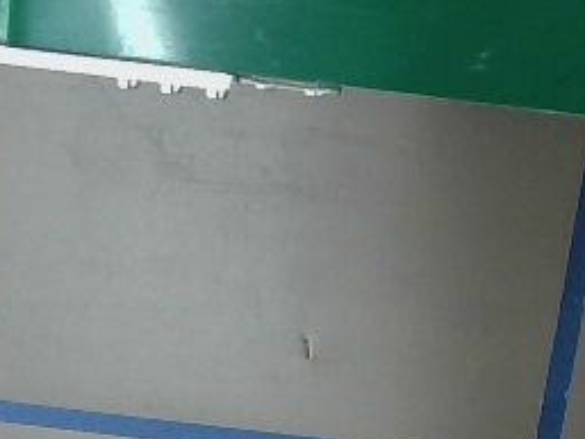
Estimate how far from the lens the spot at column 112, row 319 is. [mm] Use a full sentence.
The camera is separated from the spot at column 112, row 319 by 432 mm.
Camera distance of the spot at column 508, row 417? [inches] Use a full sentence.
From the lens, the spot at column 508, row 417 is about 17.0 in away.
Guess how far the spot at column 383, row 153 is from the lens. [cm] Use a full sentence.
The depth of the spot at column 383, row 153 is 40.4 cm.
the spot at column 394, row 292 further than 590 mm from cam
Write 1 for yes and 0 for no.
0
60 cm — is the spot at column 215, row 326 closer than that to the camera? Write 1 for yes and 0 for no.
1
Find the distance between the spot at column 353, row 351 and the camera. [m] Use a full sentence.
The estimated depth of the spot at column 353, row 351 from the camera is 0.428 m.
